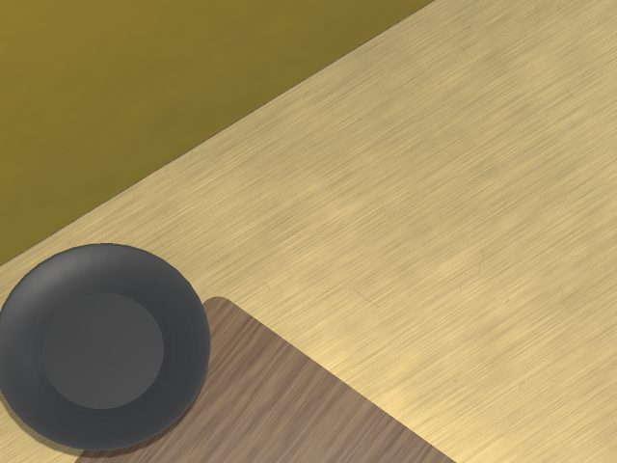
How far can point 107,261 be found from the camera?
1613mm

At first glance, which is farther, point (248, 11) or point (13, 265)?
point (248, 11)

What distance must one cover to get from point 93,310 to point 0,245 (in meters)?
0.560

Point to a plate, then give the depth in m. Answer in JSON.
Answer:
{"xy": [102, 346], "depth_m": 1.599}

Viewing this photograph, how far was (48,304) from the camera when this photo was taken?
5.269 feet

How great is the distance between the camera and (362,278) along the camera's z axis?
1.625m

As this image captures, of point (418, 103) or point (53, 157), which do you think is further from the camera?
point (53, 157)

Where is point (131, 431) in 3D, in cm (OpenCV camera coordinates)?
(-12.7, 14.4, 156.6)

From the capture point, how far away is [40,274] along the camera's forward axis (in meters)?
1.607

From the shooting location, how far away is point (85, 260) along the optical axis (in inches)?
63.49

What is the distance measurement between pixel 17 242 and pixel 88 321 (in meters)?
0.580

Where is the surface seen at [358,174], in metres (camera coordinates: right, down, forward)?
(0.038, -0.044, 1.655)

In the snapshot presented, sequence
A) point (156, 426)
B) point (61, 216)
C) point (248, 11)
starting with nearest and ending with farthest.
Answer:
1. point (156, 426)
2. point (248, 11)
3. point (61, 216)

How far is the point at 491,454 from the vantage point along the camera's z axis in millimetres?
1578

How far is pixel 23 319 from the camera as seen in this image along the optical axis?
1.598 m

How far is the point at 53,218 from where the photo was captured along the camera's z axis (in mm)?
2173

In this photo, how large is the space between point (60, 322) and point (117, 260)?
0.062 m

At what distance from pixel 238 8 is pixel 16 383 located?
564 mm
